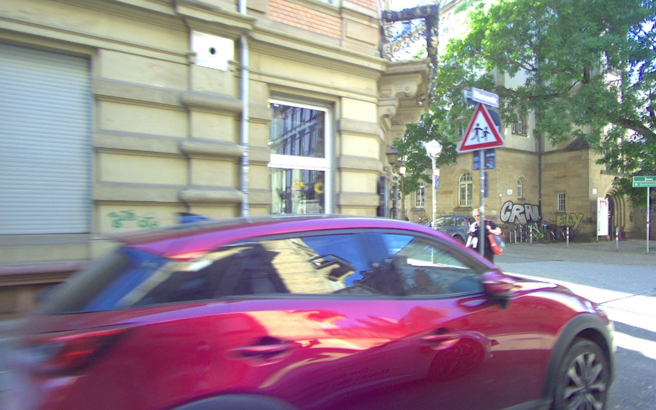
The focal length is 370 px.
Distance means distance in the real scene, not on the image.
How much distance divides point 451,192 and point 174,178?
812 inches

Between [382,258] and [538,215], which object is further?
[538,215]

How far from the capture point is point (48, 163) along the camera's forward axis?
16.0 feet

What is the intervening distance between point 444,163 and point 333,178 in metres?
18.8

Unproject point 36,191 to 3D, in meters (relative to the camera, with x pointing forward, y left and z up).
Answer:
(4.83, 3.77, 0.16)

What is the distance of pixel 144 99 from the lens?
5172mm

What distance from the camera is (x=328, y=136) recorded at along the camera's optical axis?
23.1ft

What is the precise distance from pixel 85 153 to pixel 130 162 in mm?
615

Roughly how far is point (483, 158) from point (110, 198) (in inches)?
804

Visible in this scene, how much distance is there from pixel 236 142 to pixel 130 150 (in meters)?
1.50

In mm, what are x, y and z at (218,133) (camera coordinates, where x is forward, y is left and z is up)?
(5527, 1625, 1026)

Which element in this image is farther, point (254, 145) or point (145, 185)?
point (254, 145)

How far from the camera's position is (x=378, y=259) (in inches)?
140

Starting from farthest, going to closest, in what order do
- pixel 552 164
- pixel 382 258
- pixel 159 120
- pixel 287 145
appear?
1. pixel 552 164
2. pixel 287 145
3. pixel 159 120
4. pixel 382 258

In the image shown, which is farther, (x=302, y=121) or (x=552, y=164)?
(x=552, y=164)

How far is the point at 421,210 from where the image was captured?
2587 centimetres

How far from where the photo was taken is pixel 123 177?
5010 millimetres

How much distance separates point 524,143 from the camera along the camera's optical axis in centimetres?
2209

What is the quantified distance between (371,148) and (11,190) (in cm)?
548

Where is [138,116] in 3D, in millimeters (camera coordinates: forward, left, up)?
(5130, 2607, 1174)

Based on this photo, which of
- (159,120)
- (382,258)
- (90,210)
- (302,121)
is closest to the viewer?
(382,258)

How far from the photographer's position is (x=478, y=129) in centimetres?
582

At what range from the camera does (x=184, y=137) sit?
5256 millimetres
